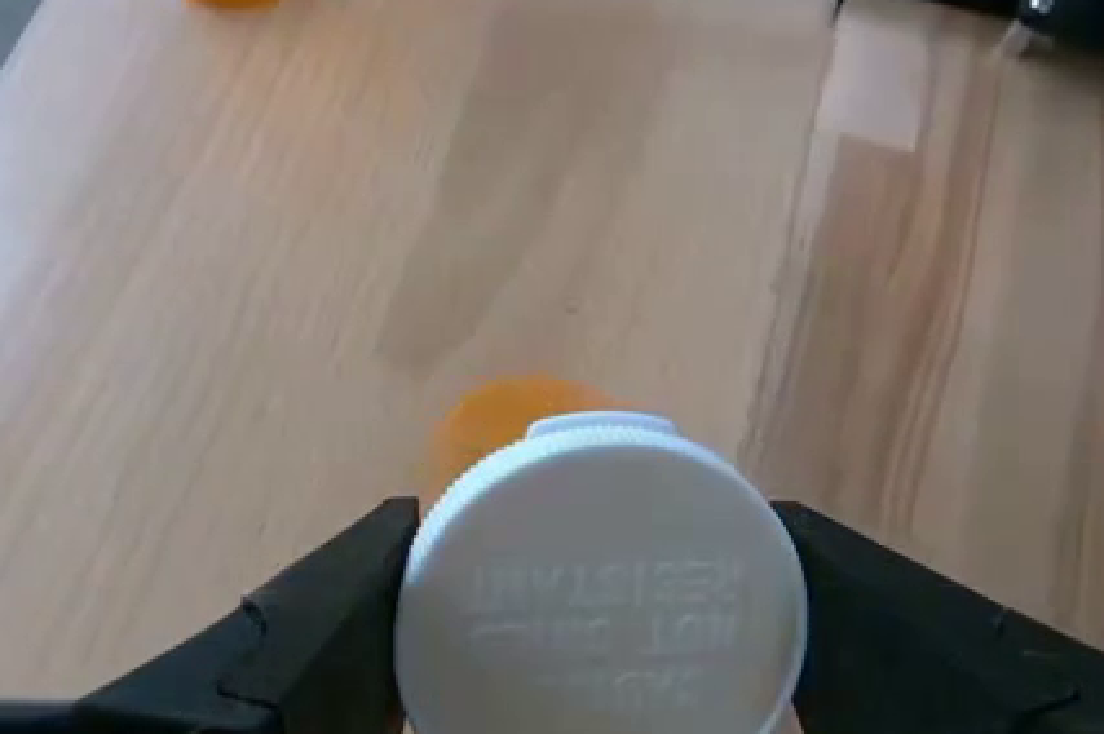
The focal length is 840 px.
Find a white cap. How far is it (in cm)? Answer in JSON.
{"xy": [603, 608], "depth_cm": 8.8}
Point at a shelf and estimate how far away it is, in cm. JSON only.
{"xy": [218, 368], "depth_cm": 17.6}
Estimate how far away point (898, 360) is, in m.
0.333
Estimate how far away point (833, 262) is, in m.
0.348
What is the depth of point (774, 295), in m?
0.180
